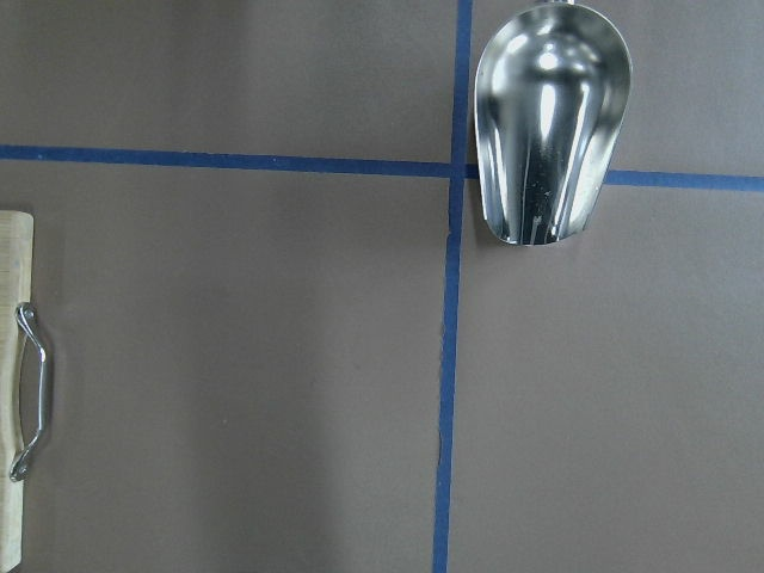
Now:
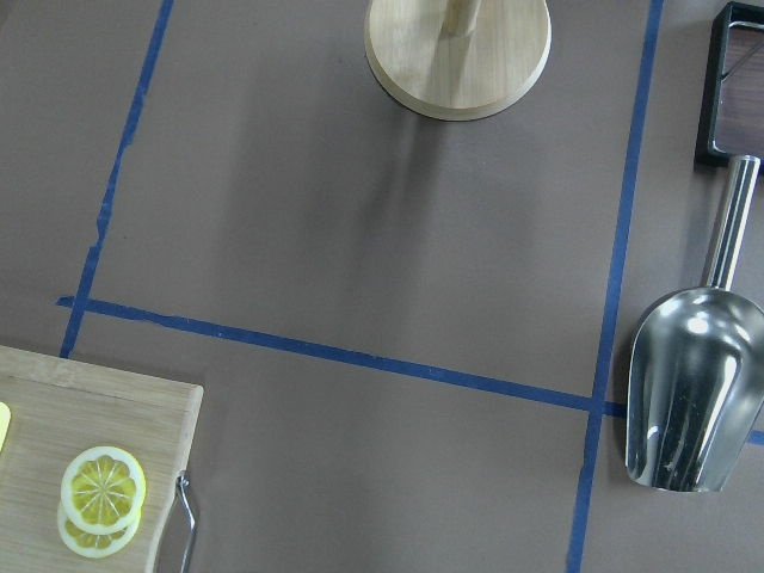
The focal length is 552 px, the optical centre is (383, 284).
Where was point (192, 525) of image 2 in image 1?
[44, 357]
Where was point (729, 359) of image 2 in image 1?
[581, 88]
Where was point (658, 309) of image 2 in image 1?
[495, 45]
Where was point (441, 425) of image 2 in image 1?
[294, 216]
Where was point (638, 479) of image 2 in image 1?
[505, 238]
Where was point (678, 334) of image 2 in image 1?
[525, 68]
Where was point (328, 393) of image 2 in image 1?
[169, 201]
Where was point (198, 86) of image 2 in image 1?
out of view
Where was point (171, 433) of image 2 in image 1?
[1, 264]
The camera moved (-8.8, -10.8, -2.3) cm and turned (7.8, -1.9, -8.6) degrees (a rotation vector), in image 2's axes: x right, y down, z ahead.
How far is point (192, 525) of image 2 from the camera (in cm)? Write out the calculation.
Match in image 1: (44, 357)
Lens distortion: small
With the camera's turn undone = (44, 357) rotated by (-7.8, 1.9, 8.6) degrees = (49, 382)
Shift in x = 49 − 192 = -143 px
Pixels from centre = 49 − 383 = -334 px
Depth = (focal length × move right − pixels from centre × move ahead) ÷ shift = (552 × (-8.8) − (-334) × (-2.3)) ÷ (-143) = (-4857.6 − 768.2) ÷ (-143) = -5625.8 ÷ (-143) = 39.3 cm
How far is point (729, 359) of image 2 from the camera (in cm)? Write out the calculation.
Match in image 1: (581, 88)
Lens distortion: small
With the camera's turn undone = (581, 88) rotated by (-7.8, 1.9, 8.6) degrees = (616, 199)
Shift in y = 199 − 359 = -160 px
Pixels from centre = 199 − 284 = -85 px
Depth = (focal length × move down − pixels from centre × move ahead) ÷ shift = (552 × (-10.8) − (-85) × (-2.3)) ÷ (-160) = (-5961.6 − 195.5) ÷ (-160) = -6157.1 ÷ (-160) = 38.5 cm
